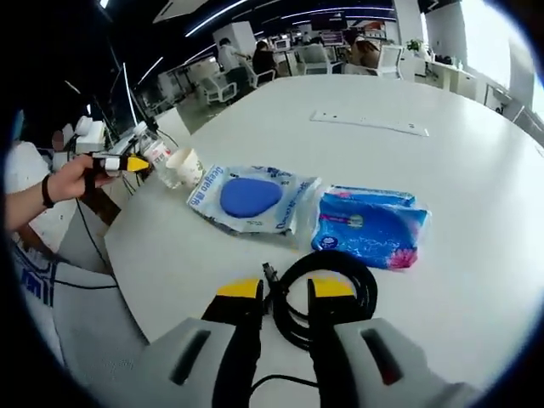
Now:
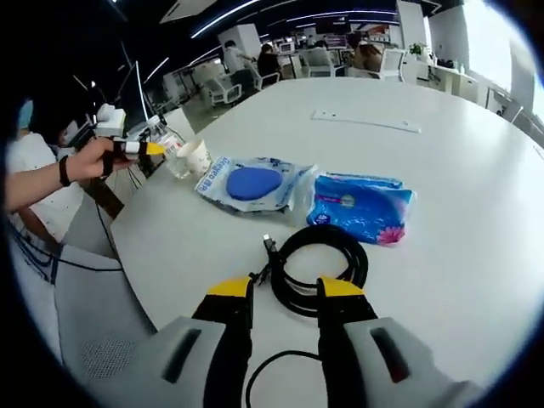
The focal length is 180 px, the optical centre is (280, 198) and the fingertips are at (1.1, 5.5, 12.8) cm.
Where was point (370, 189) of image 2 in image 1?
[380, 207]
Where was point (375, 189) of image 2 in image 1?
[386, 208]
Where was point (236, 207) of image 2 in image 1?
[231, 227]
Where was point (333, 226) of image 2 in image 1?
[341, 252]
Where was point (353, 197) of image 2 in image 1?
[362, 217]
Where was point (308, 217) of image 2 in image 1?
[312, 241]
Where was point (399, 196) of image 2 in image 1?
[412, 217]
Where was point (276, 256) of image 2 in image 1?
[278, 286]
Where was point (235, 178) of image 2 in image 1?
[229, 190]
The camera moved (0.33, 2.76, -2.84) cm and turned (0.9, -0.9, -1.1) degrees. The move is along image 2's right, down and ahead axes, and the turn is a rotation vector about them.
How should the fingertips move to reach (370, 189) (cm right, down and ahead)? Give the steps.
In image 1: (380, 207)
Lens distortion: too large to triangulate
Depth ≈ 20.7 cm
Right of the camera ≈ 11.3 cm
Down from the camera ≈ -1.2 cm
Offset = (right, down, depth) - fingertips = (11.3, -1.2, 20.7) - (1.1, 5.5, 12.8) = (10.2, -6.7, 7.9) cm
Is that point where the fingertips would close? no
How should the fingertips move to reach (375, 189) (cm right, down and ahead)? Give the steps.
In image 1: (386, 208)
Lens distortion: too large to triangulate
Depth ≈ 20.4 cm
Right of the camera ≈ 11.9 cm
Down from the camera ≈ -1.1 cm
Offset = (right, down, depth) - fingertips = (11.9, -1.1, 20.4) - (1.1, 5.5, 12.8) = (10.8, -6.6, 7.6) cm
Is that point where the fingertips would close? no
